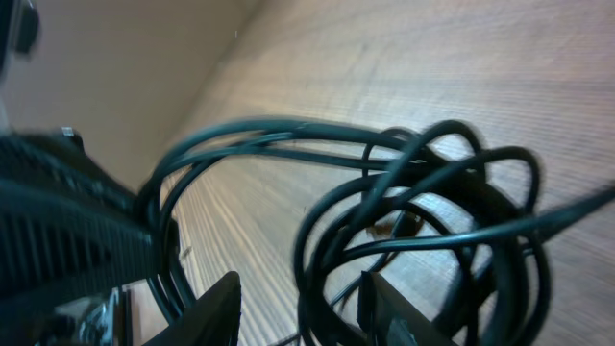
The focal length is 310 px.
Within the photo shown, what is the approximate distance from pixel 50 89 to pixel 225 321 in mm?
851

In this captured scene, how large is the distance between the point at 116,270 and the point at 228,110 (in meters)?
0.501

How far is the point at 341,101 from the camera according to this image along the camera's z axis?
31.0 centimetres

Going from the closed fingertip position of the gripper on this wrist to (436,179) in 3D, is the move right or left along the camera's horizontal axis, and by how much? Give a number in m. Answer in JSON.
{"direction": "right", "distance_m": 0.034}

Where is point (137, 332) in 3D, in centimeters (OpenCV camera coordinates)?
(-21.9, 21.0, 40.6)

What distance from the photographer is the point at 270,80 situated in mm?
485

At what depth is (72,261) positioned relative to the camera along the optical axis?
9.8cm

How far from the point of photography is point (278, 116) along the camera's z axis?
0.400m

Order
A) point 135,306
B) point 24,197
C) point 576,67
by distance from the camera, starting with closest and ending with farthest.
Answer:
1. point 24,197
2. point 576,67
3. point 135,306

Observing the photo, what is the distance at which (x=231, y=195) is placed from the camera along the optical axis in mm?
392

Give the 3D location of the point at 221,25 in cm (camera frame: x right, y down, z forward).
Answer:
(-21.8, -38.6, 81.4)

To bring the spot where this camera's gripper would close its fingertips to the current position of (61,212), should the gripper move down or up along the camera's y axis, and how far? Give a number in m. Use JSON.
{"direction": "up", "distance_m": 0.023}

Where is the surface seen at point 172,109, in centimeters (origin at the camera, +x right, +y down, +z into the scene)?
(-34.4, -16.5, 81.1)

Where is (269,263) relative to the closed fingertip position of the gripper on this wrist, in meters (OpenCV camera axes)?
(-0.030, 0.045, 0.176)

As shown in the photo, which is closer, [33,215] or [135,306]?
[33,215]

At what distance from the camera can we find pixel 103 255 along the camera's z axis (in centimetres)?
9.7

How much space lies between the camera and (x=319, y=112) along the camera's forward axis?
1.086ft

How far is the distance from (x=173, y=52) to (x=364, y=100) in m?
0.669

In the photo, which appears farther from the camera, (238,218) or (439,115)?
(238,218)

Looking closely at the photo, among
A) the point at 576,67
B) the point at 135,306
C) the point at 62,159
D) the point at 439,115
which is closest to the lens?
the point at 62,159

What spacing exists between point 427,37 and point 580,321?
22.3cm

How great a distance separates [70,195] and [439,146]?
0.636 feet

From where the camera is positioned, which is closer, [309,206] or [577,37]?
[577,37]

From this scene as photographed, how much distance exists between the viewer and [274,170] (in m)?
0.341

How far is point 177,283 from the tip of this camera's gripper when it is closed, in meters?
0.041

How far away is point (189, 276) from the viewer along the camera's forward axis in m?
0.372

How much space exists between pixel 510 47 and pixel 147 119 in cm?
79.8
